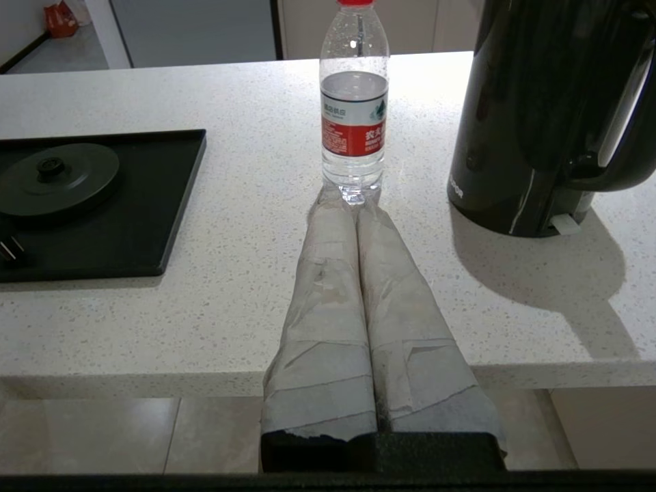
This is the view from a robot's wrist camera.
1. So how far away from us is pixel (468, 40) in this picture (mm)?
Roughly 1656 millimeters
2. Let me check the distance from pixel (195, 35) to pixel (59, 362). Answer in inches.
Roughly 68 inches
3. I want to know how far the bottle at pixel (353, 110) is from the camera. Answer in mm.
Roughly 383 millimeters
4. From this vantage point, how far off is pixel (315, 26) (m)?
Roughly 1.83 meters
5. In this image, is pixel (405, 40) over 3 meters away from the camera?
No
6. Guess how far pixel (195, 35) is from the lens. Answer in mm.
Roughly 1742 millimeters
